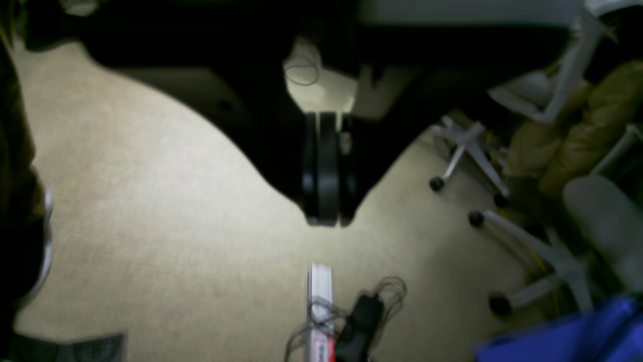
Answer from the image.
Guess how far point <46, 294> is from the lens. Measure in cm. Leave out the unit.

53

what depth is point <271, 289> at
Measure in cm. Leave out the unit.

70

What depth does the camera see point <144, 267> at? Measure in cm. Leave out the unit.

63

